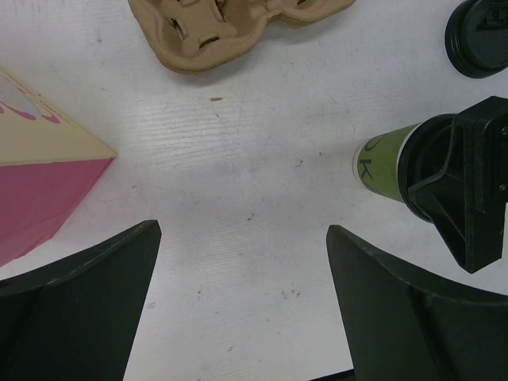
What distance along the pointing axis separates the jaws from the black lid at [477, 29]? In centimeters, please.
28 cm

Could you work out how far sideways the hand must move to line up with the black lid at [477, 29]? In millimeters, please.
Right by 250 mm

